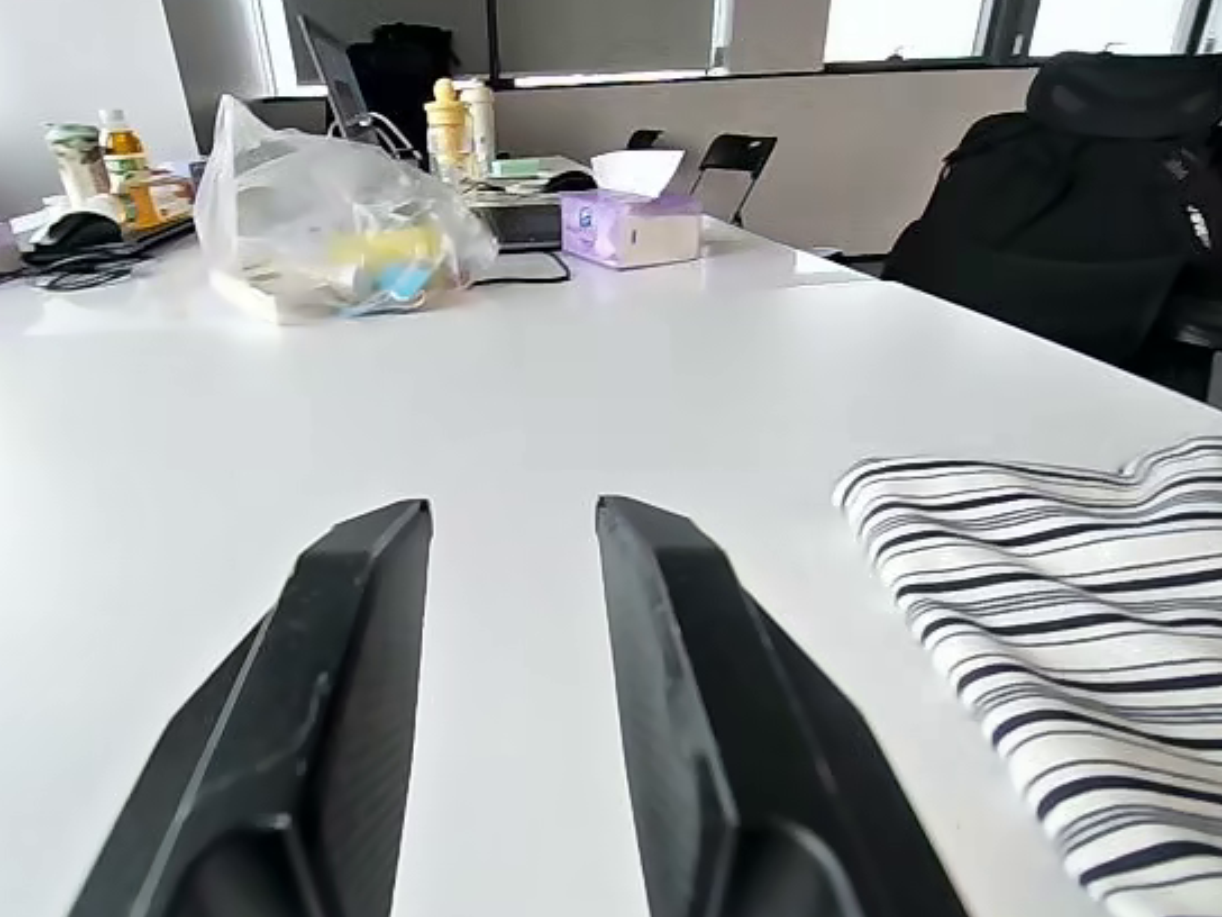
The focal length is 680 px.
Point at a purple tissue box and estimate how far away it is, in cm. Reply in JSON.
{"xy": [618, 230], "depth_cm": 66.3}
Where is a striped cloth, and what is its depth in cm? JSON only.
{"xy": [1072, 596], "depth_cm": 22.0}
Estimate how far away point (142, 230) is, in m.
0.87
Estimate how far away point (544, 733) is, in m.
0.18
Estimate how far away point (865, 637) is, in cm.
20.8
